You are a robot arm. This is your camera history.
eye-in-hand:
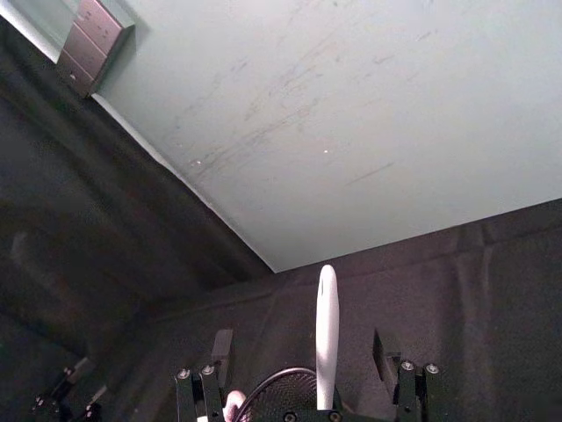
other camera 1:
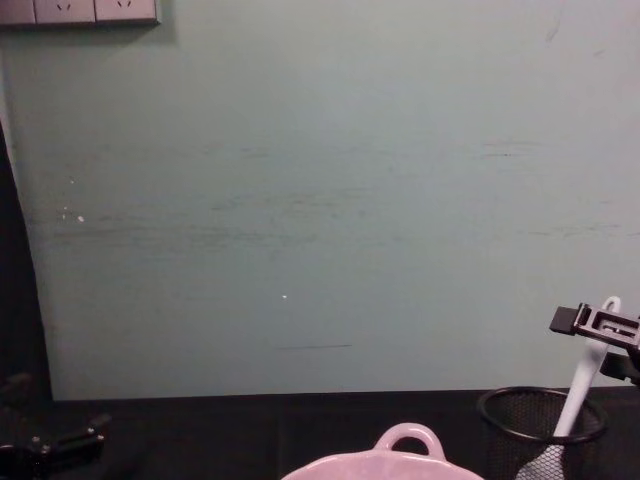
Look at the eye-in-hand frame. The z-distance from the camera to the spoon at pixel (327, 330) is 159 millimeters.
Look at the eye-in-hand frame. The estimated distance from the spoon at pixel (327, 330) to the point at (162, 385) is 495 millimeters.
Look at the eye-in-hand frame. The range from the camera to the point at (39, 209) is 831 millimeters.
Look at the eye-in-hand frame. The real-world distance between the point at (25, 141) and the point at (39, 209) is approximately 166 millimeters.
